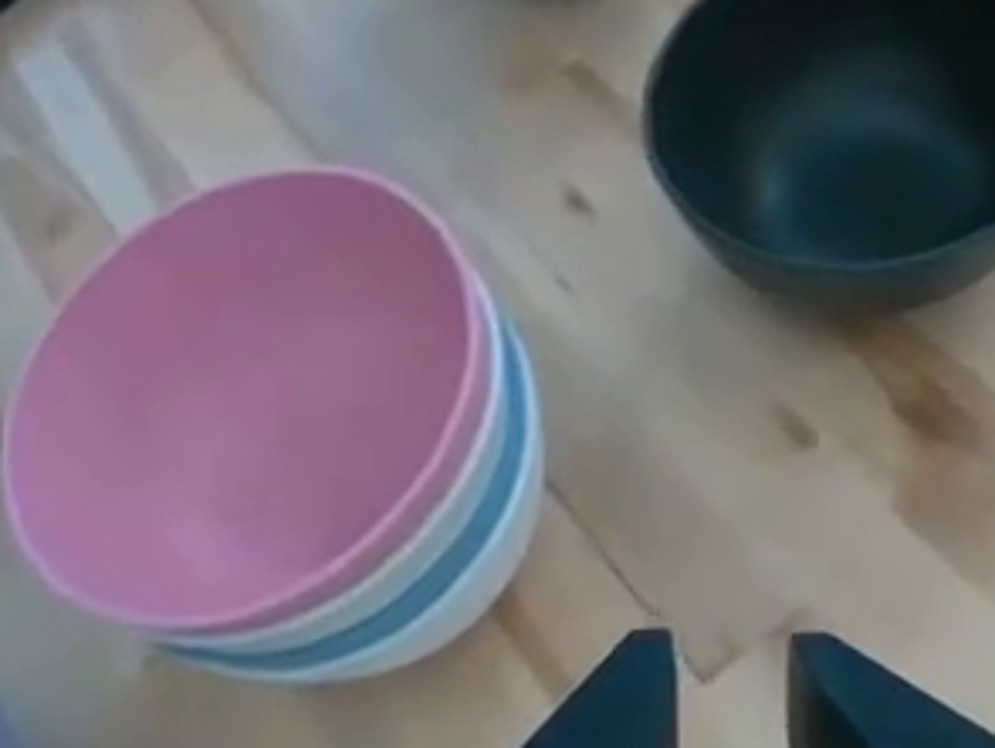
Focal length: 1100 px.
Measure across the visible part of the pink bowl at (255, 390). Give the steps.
Real size ≈ 14.7 cm
Edges: (64, 590), (435, 219)
Size in pixels = √((435 - 64)² + (590 - 219)²) = 525 px
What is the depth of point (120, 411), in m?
0.351
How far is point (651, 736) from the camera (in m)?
0.080
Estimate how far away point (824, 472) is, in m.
0.391
